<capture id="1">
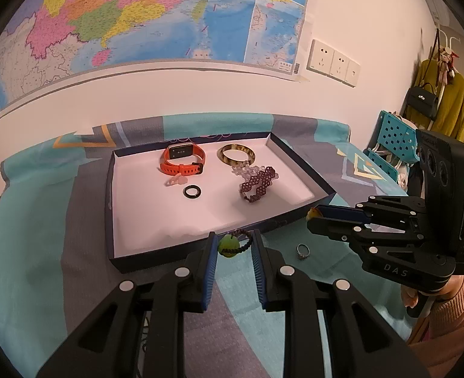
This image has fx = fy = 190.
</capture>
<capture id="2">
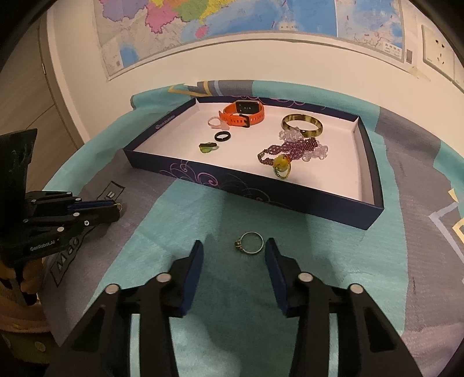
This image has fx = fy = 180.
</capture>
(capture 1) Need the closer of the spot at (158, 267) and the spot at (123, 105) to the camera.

The spot at (158, 267) is closer.

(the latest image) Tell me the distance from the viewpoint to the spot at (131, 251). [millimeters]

Depth: 139 mm.

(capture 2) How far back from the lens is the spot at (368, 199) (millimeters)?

Roughly 129 mm from the viewpoint.

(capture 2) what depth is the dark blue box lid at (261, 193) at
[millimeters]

Somewhere near 149 mm.

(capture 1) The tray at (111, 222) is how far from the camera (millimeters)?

Estimated at 162 mm.

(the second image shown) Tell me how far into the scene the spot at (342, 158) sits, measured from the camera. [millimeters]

183 mm, roughly.

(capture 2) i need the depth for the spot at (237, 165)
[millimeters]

The spot at (237, 165) sits about 193 mm away.

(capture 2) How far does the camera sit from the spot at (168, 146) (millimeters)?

Its depth is about 241 mm.

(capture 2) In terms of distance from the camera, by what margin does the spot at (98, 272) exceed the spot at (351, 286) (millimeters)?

63 mm.

